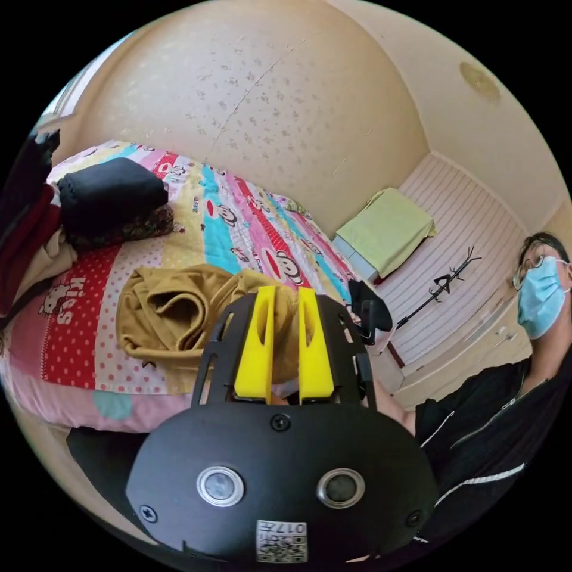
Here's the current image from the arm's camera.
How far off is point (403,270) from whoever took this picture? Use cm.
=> 245.4cm
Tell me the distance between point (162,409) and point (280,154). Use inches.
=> 80.1in
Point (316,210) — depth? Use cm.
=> 218.4cm
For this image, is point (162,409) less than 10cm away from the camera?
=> nope
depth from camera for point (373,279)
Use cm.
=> 240.1cm
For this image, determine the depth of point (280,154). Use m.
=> 1.417m
